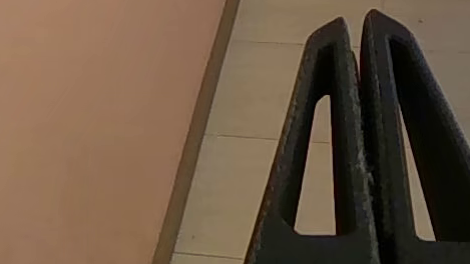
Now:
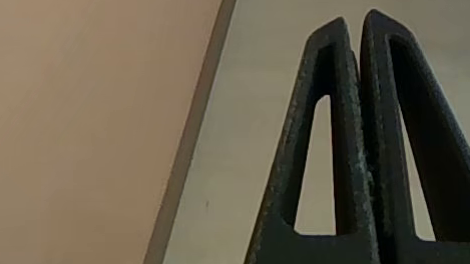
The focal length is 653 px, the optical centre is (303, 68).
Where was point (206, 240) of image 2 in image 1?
out of view
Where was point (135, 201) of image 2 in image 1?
out of view
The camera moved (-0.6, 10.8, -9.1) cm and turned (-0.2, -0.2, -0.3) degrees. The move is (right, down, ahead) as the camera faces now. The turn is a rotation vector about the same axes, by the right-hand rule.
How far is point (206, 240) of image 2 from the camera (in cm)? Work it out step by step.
Match in image 1: out of view, so can't triangulate
Estimated depth ≈ 94.1 cm
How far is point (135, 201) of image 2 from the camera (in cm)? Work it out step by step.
Match in image 1: out of view, so can't triangulate
Estimated depth ≈ 82.5 cm
